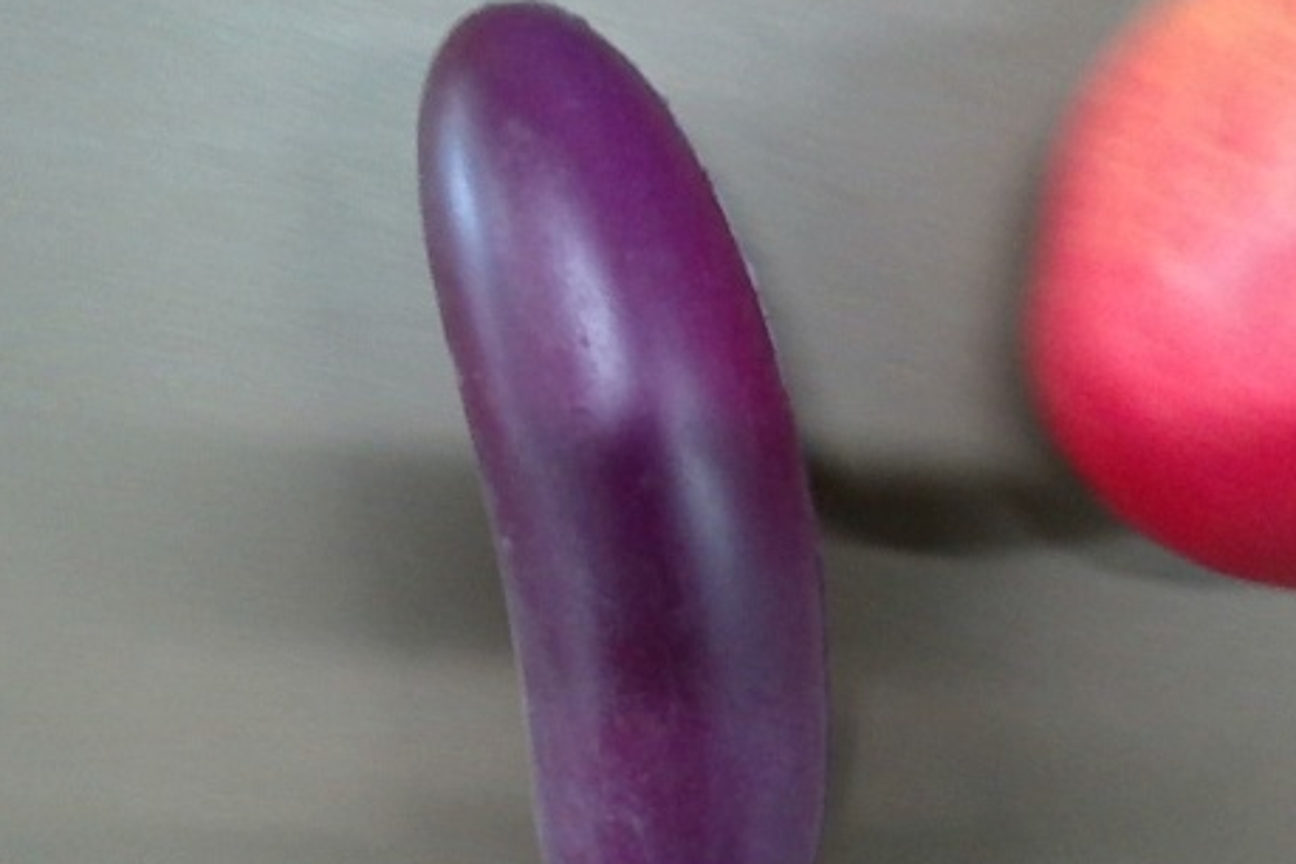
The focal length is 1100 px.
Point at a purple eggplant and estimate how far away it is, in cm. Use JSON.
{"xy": [600, 306], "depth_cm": 10.2}
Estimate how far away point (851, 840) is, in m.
0.17
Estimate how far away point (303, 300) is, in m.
0.15
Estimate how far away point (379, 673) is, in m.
0.16
